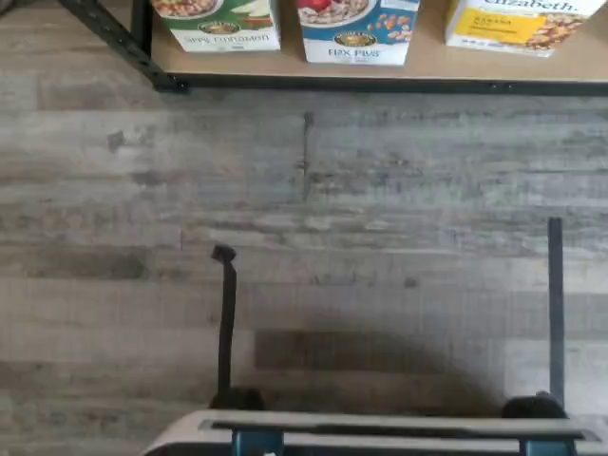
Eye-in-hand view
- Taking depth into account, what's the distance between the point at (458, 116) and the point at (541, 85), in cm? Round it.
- I'd say 11 cm.
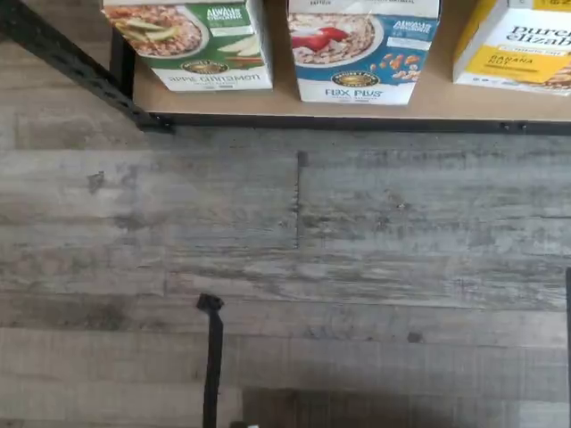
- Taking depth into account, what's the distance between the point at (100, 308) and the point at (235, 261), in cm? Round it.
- I'd say 20 cm.
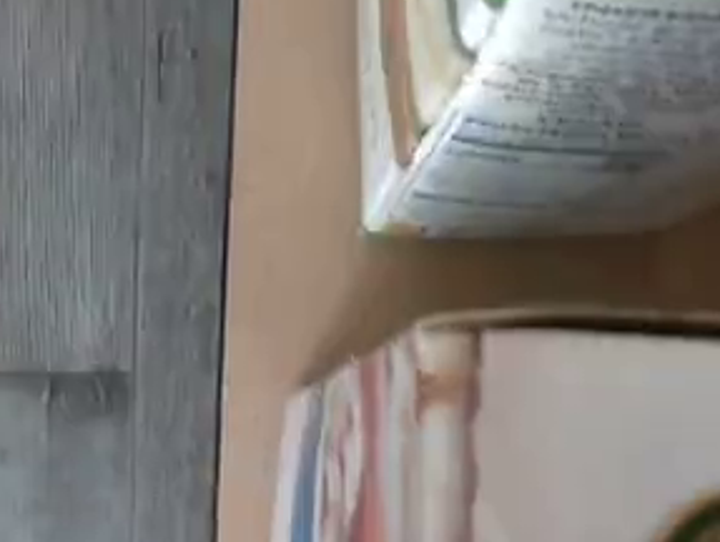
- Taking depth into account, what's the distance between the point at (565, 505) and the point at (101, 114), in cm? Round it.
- I'd say 31 cm.
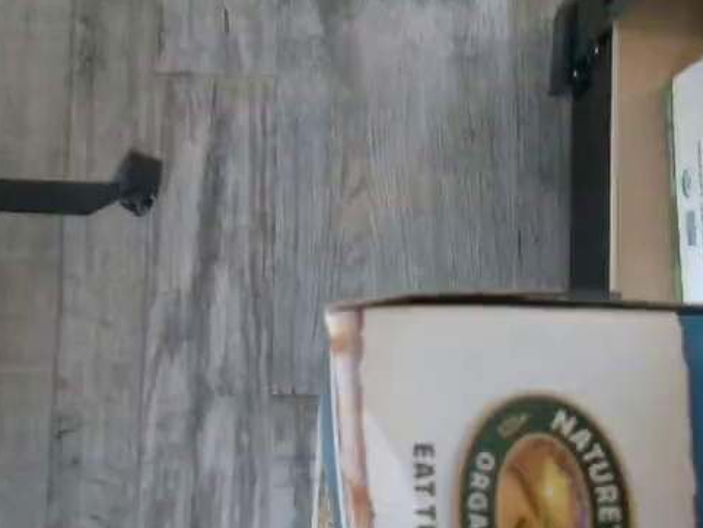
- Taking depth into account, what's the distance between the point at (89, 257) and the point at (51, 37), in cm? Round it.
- I'd say 13 cm.
